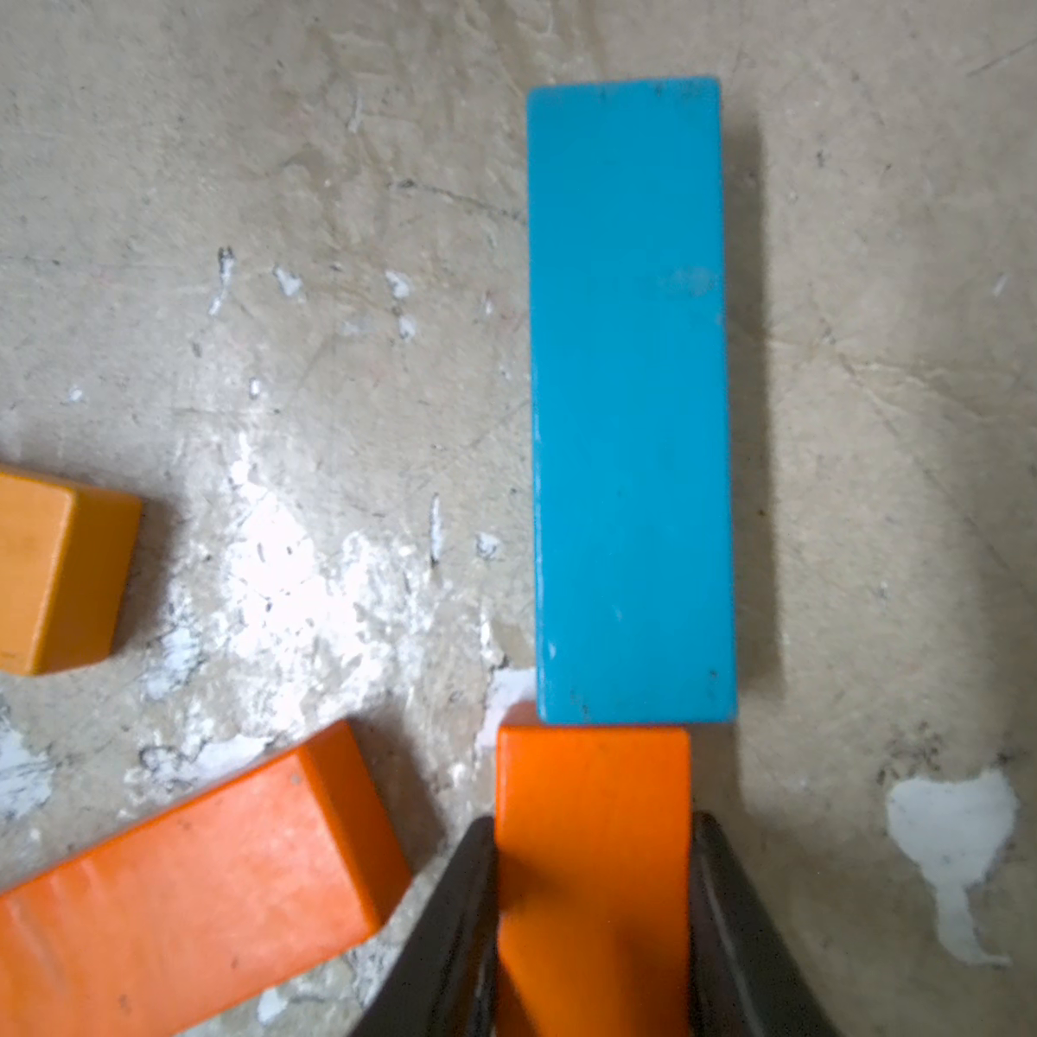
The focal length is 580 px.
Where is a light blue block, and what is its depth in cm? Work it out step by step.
Location: (633, 559)
Edge pixels: (533, 405), (727, 400)
Size in pixels = √((727 − 533)² + (405 − 400)²) = 194 px
Real size ≈ 2.8 cm
Depth = focal length × real size / size in pixels = 580 × 2.8 / 194 = 8.4 cm
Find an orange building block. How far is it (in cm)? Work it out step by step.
Location: (594, 786)
Edge pixels: (499, 871), (687, 871)
Size in pixels = 687 − 499 = 188 px
Real size ≈ 2.7 cm
Depth = focal length × real size / size in pixels = 580 × 2.7 / 188 = 8.3 cm
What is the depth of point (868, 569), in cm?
9.8
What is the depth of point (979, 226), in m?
0.099
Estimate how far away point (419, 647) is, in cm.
10.1
